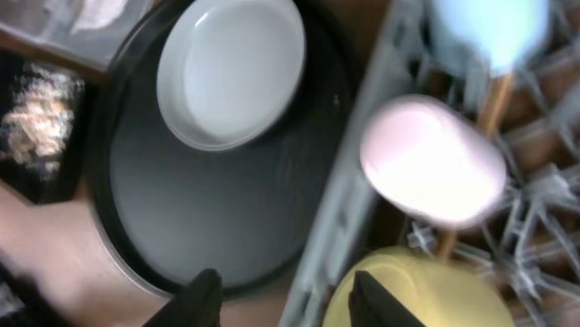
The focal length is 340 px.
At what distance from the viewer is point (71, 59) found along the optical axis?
0.51 metres

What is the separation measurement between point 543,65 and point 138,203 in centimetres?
41.9

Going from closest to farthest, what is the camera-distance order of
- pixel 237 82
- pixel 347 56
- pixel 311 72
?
pixel 347 56
pixel 311 72
pixel 237 82

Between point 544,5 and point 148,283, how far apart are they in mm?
415

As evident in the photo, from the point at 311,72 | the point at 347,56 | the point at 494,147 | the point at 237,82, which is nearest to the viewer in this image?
the point at 494,147

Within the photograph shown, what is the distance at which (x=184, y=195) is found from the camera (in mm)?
383

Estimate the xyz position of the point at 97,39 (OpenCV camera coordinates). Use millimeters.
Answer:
(-266, -171, 461)

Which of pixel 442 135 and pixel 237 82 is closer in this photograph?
pixel 442 135

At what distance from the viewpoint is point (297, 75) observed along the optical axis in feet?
1.11

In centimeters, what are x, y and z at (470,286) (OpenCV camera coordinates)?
(9.7, 6.6, 18.6)

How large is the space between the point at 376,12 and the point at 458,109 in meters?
0.13

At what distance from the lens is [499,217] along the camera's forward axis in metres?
0.25

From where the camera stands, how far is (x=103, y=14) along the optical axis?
0.45 metres

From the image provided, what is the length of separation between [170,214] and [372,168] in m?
0.27

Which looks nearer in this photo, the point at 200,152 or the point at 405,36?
the point at 405,36

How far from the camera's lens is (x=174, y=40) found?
1.301 ft

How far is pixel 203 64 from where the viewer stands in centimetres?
39.6

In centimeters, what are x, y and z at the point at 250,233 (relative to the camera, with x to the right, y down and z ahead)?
(-4.0, 7.0, 34.3)

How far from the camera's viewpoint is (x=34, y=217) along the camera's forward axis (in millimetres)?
495

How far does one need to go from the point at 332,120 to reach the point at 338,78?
4.1 cm

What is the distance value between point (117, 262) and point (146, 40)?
0.28 metres

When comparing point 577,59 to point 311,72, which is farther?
point 311,72

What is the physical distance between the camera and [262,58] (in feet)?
1.19
